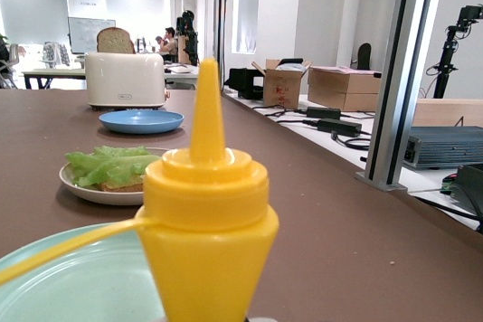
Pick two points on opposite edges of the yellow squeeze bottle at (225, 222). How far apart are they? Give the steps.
Physical size ≈ 3.6 cm
Edges: (144, 248), (270, 208)
Apparent size = sqrt((270 - 144)^2 + (248 - 208)^2) = 132 px
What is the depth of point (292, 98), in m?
1.268
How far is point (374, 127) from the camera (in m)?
0.529
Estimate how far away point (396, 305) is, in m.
0.284
